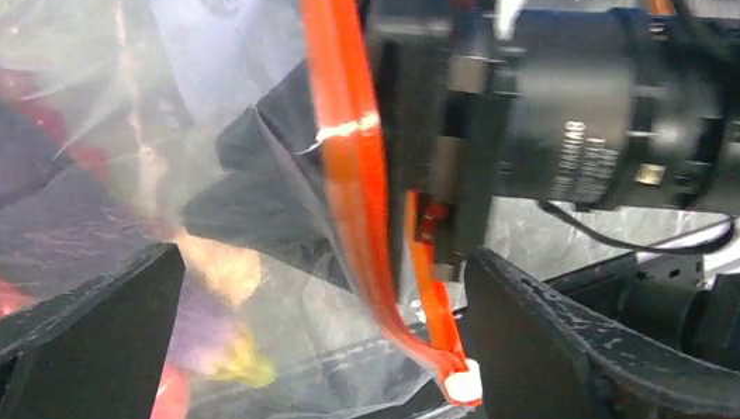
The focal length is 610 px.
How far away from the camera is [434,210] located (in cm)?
17.9

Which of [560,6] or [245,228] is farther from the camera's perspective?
[560,6]

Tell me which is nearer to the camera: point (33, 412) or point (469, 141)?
point (33, 412)

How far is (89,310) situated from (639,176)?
0.457ft

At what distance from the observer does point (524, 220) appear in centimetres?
46.1

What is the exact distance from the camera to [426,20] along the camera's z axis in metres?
0.129

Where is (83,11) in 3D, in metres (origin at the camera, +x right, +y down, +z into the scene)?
(-0.143, -0.099, 0.292)

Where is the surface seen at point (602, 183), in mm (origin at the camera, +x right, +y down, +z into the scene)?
(64, -7, 169)

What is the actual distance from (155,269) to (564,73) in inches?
4.35

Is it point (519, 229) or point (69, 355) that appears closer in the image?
point (69, 355)

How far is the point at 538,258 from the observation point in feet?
1.548

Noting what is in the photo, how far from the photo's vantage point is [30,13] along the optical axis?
281mm

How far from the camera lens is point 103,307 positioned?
10.3 cm

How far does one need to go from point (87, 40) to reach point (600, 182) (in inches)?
9.90

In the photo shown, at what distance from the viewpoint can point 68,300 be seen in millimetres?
103

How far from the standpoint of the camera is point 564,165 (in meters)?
0.164

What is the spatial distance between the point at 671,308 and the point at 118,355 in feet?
1.460

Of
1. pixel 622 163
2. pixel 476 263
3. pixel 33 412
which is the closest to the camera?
pixel 33 412

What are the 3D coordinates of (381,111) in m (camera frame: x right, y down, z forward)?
(0.003, -0.024, 0.148)

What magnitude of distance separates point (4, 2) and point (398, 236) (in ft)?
0.772

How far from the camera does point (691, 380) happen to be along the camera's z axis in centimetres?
7.3

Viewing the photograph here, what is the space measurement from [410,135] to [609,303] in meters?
0.406

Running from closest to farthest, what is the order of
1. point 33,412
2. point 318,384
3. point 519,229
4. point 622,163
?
1. point 33,412
2. point 622,163
3. point 318,384
4. point 519,229
